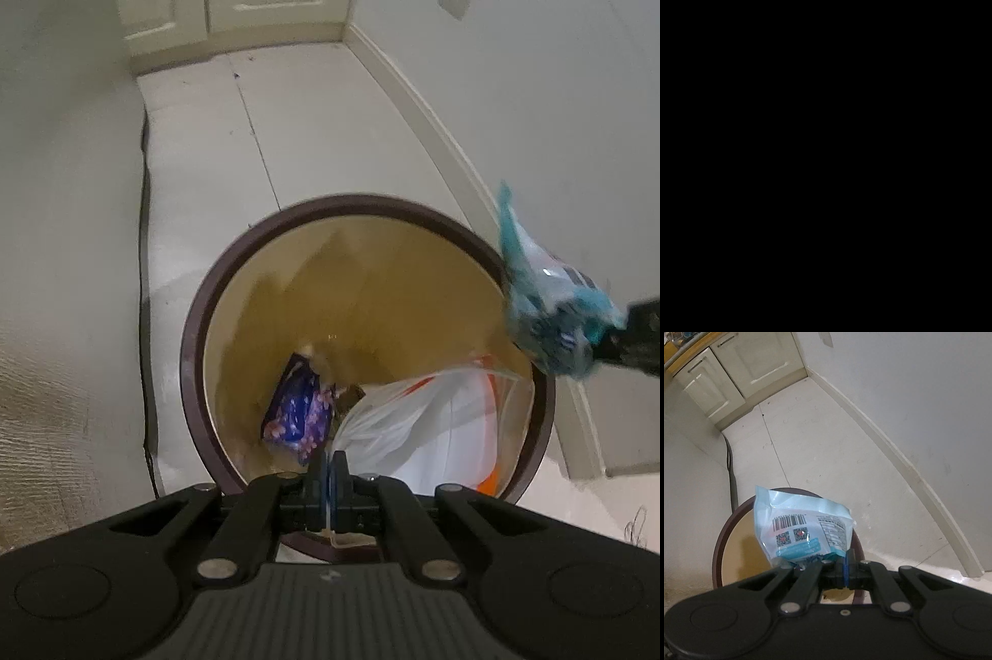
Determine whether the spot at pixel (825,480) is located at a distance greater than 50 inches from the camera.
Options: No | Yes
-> No
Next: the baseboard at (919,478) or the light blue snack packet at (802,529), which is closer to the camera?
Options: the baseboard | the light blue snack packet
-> the light blue snack packet
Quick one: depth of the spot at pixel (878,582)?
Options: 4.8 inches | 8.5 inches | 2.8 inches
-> 2.8 inches
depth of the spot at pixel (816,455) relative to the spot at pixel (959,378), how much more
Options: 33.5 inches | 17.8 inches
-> 17.8 inches
